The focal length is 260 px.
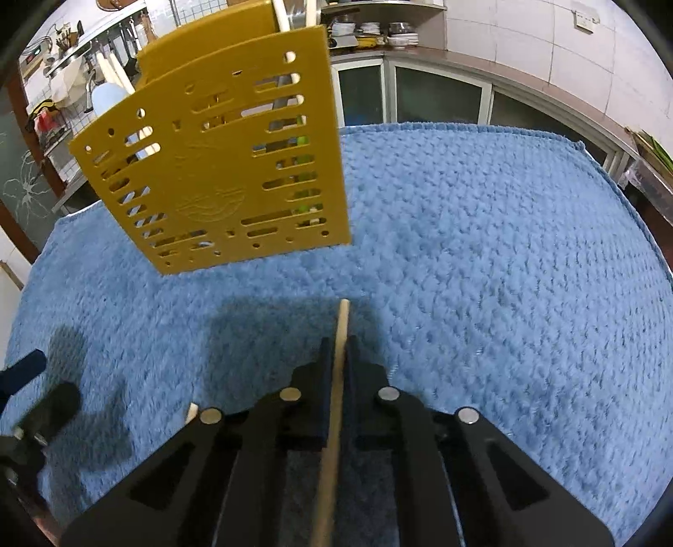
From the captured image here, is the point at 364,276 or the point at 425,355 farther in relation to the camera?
the point at 364,276

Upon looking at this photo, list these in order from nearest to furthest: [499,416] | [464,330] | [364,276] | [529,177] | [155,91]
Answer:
[155,91] → [499,416] → [464,330] → [364,276] → [529,177]

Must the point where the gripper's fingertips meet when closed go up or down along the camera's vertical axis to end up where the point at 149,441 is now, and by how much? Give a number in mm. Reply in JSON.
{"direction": "down", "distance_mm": 61}

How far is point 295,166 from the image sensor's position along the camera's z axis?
0.119 m

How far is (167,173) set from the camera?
4.19 inches

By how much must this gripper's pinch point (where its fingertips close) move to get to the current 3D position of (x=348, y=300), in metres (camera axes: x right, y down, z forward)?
(0.005, -0.023, 0.012)

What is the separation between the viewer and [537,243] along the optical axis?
15.0 cm

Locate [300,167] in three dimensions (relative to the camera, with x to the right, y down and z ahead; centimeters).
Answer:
(-1.8, -5.4, 12.0)

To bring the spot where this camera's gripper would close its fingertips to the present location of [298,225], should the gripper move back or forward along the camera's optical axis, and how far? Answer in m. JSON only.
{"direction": "forward", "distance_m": 0.023}

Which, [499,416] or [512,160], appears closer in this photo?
[499,416]

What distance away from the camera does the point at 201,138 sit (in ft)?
0.316

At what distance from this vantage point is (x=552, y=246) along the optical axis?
14.6cm

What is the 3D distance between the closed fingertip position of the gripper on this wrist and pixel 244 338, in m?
0.053

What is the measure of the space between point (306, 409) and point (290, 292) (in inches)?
3.28

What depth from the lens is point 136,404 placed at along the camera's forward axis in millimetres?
112

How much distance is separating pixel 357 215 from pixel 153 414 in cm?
19.0

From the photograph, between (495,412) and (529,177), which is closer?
(495,412)

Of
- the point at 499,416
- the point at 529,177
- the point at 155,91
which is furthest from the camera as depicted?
the point at 529,177

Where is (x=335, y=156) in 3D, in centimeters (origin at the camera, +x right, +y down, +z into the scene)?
(-0.1, -5.9, 11.8)

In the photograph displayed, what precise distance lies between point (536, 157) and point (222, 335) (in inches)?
14.34

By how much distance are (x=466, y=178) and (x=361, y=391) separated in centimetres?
19.9

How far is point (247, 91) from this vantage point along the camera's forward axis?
8.4 cm

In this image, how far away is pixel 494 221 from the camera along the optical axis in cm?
16.5

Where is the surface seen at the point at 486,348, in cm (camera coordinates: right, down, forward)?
(7.8, 3.8, 11.5)

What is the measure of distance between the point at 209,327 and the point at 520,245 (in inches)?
8.39

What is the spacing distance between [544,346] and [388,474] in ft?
0.357

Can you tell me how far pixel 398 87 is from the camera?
948 mm
